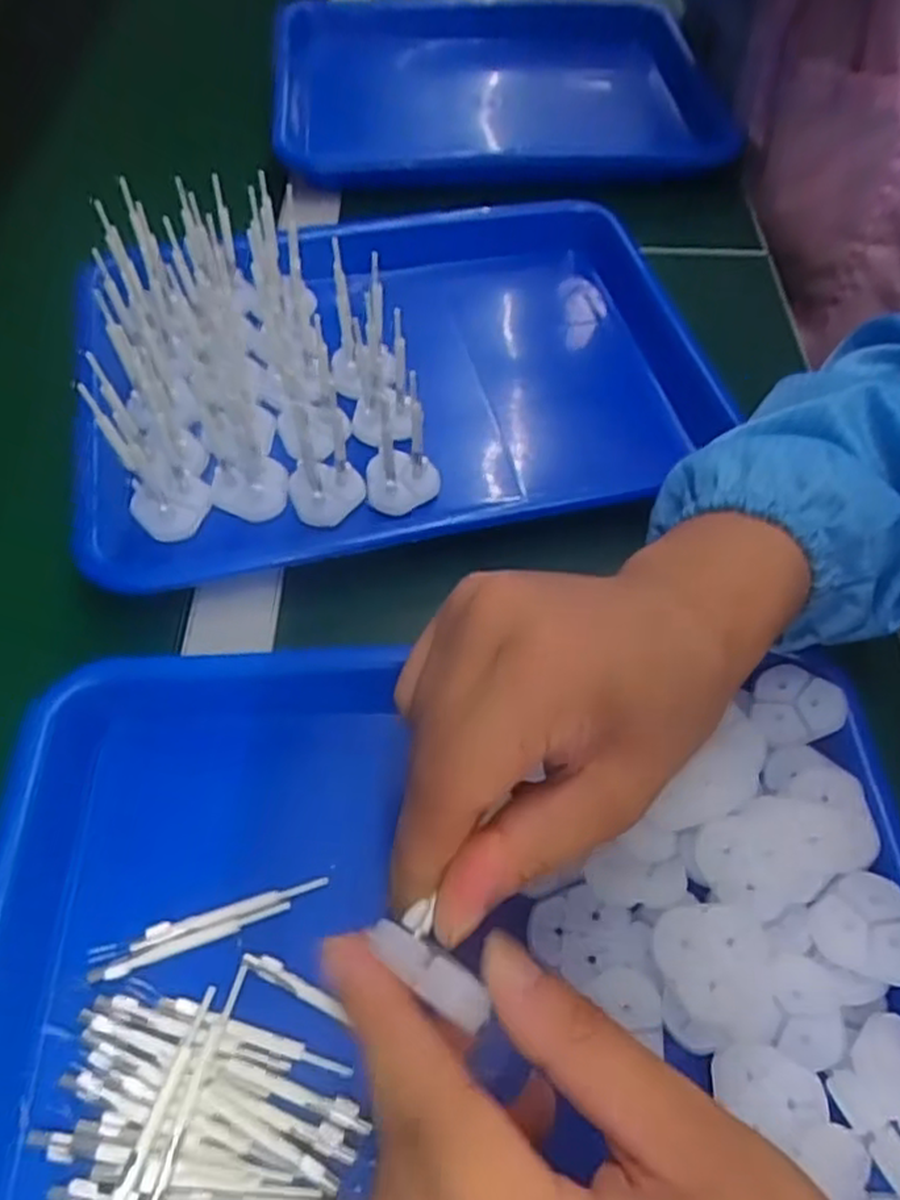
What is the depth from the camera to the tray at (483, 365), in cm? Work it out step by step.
Edge pixels: (73, 530), (727, 397)
Real span across the line of sight: about 35.6 cm
Apparent span = sqrt((727 - 73)^2 + (530 - 397)^2) = 667 px
Focal length: about 780 px
Depth = focal length * real span / apparent span = 780 * 35.6 / 667 = 41.6 cm
